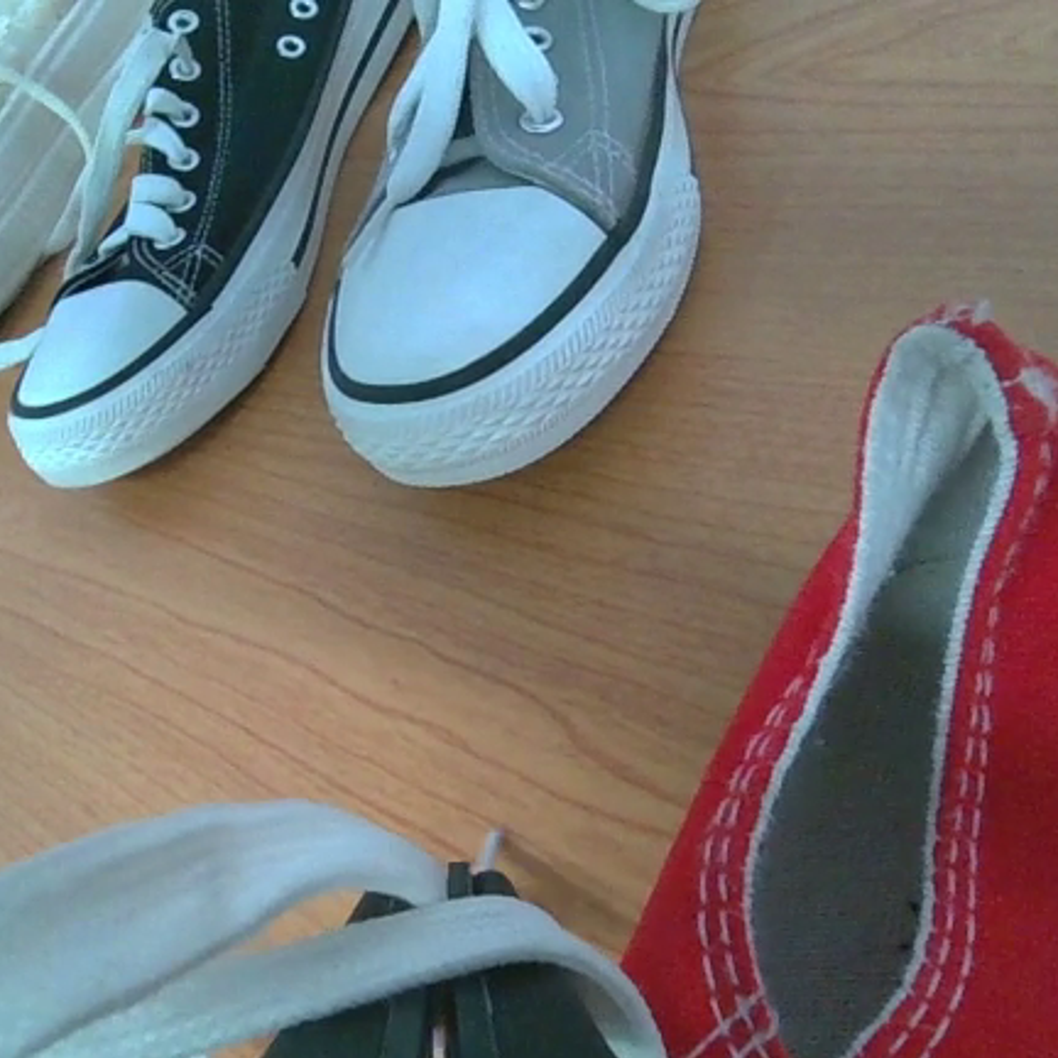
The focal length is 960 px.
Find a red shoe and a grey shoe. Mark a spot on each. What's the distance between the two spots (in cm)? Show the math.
Red shoe: pixel (919, 953), depth ≈ 9.6 cm
Grey shoe: pixel (527, 243), depth ≈ 19.6 cm
Offset across the image ≈ 11.1 cm
Depth offset = 19.6 - 9.6 = 10.0 cm
Straight-line distance = sqrt(offset across the image^2 + depth offset^2) = sqrt(11.1^2 + 10.0^2) = 14.9 cm
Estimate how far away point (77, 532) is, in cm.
29.9
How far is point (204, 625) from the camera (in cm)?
25.1
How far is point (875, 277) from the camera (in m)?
0.20
